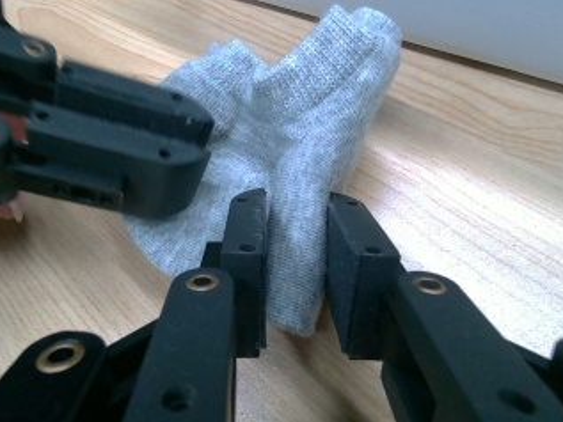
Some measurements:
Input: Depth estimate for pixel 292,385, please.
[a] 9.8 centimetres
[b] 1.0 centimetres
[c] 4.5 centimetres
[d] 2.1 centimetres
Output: a
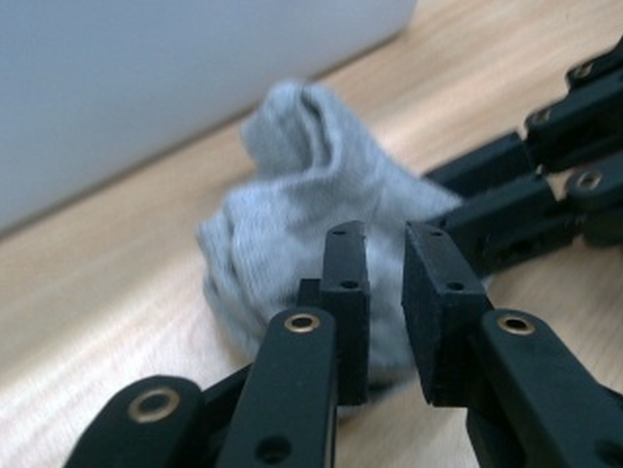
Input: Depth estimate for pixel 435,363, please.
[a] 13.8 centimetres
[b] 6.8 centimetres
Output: b
